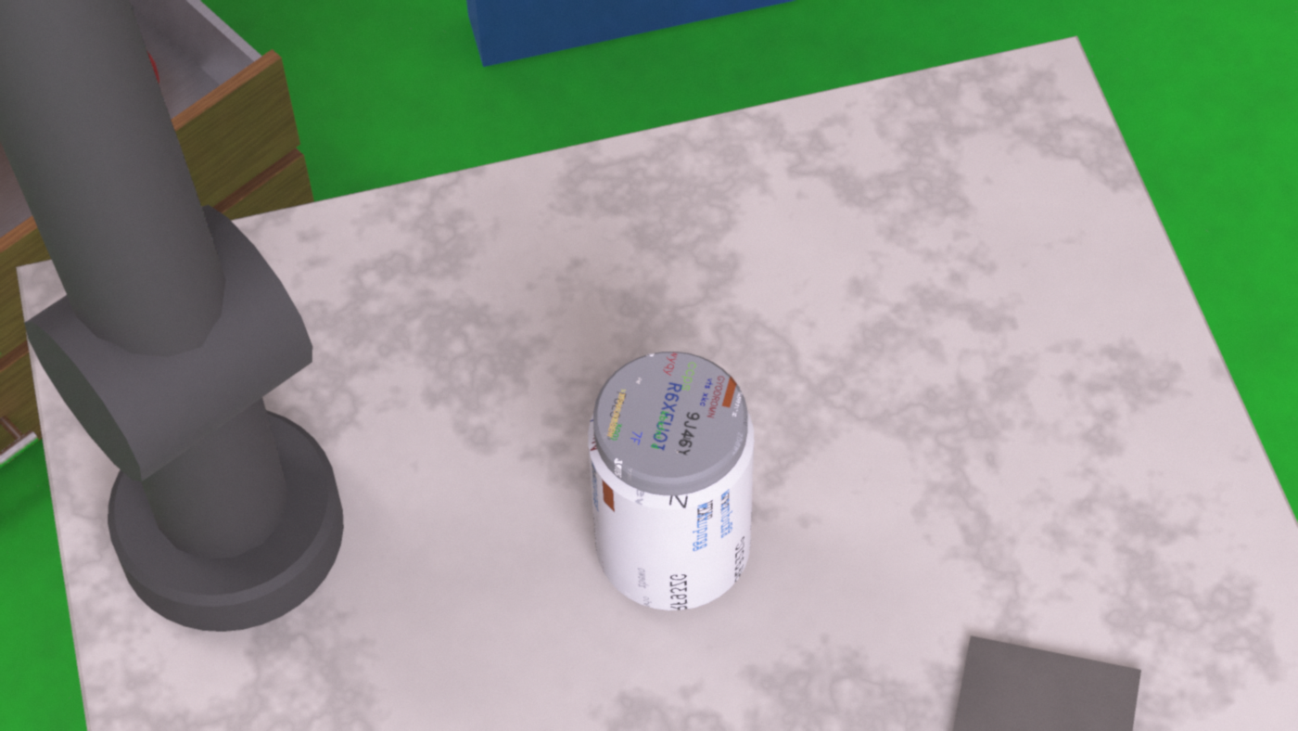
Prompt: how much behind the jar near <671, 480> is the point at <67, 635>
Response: Roughly 0.91 m farther from the camera.

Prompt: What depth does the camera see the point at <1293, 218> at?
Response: It's 2.25 m away.

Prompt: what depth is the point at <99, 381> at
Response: 1.07 m.

